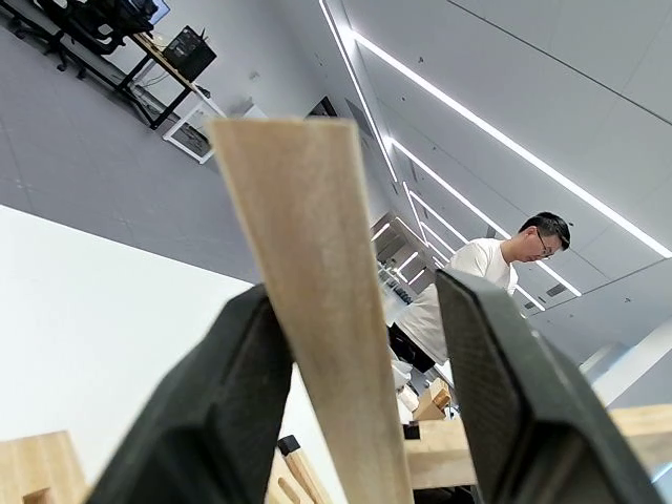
closer to camera (the spot at pixel (x=370, y=488) vs the spot at pixel (x=323, y=207)) ... The spot at pixel (x=323, y=207).
lens-to-leg at (x=324, y=315) distance ... 7.5 cm.
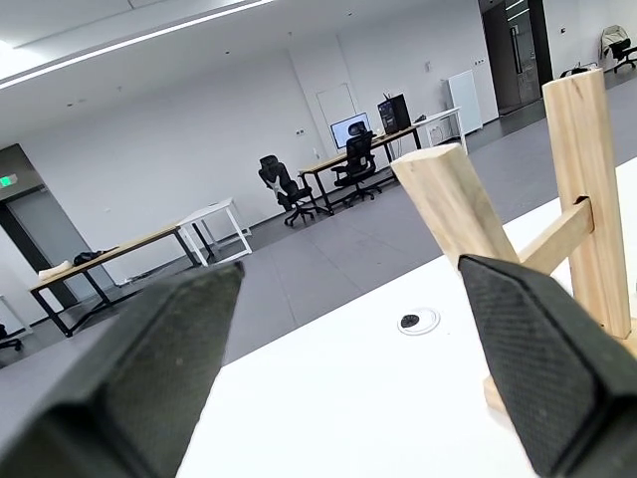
closer to camera (the round grommet at (x=416, y=321) vs the spot at pixel (x=567, y=100)) ... The spot at pixel (x=567, y=100).
lens-to-spot at pixel (x=352, y=311) distance ... 47.5 cm.
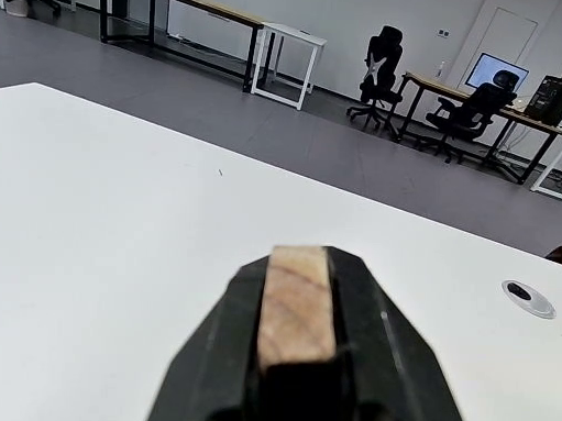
closer to camera (the spot at pixel (x=89, y=119) vs the crossbar at (x=297, y=318)) ... The crossbar at (x=297, y=318).
lens-to-spot at pixel (x=322, y=285) distance ... 6.8 cm.
